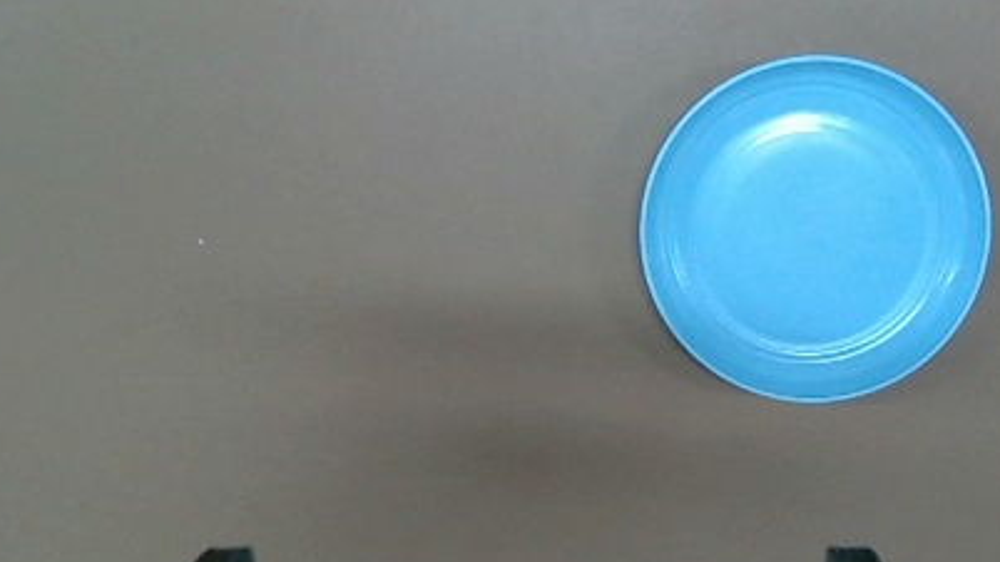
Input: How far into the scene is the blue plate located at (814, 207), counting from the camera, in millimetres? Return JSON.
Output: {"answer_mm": 559}
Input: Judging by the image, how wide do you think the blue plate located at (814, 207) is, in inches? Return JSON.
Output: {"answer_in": 7.7}
